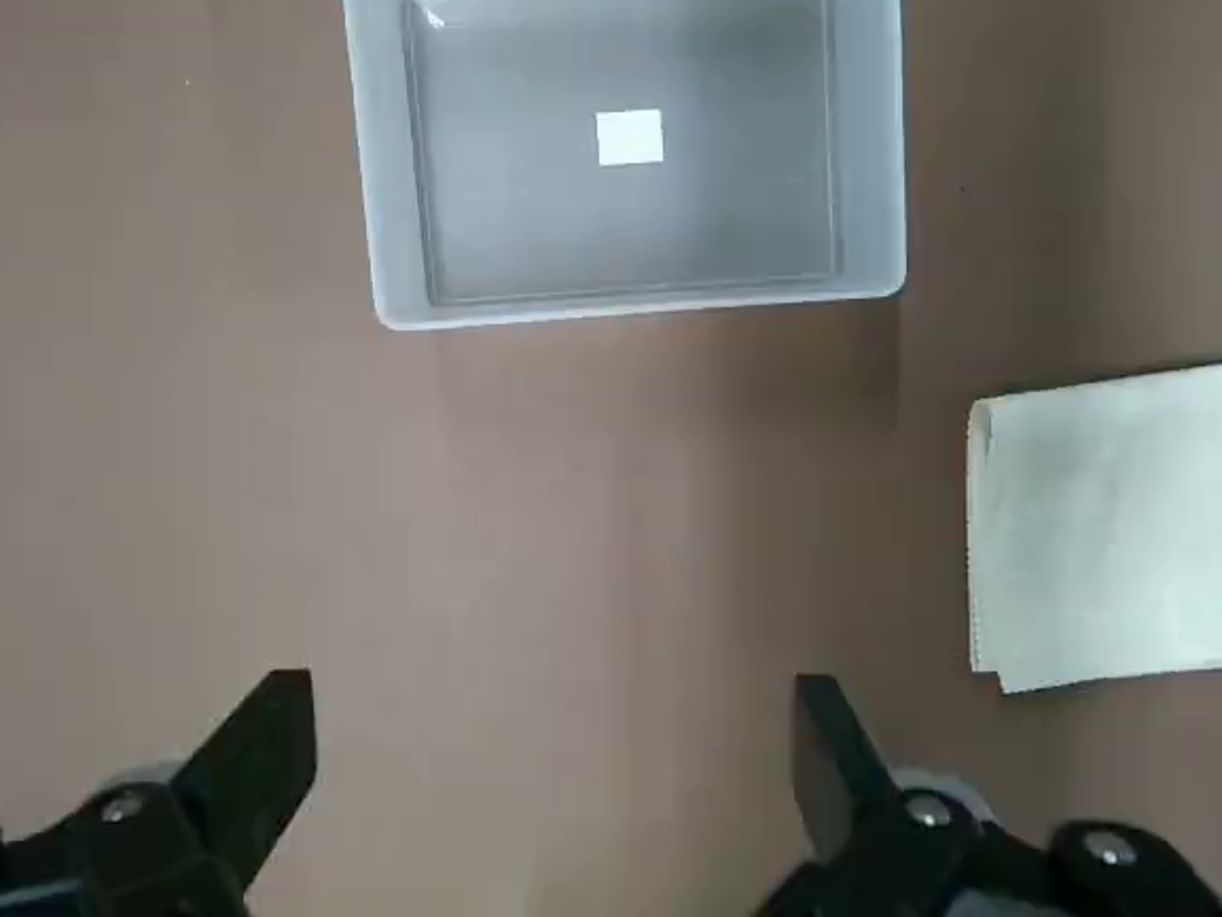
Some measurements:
Q: In the photo, does the small white square at x=630, y=134 lie right or left of the cloth at x=1119, y=494?
A: left
Q: Which way, up or down in the image, would the small white square at x=630, y=134 have to slide to end up at the cloth at x=1119, y=494?
A: down
Q: Can you confirm whether the small white square at x=630, y=134 is wider than 3.5 cm? (yes/no)
A: Yes.
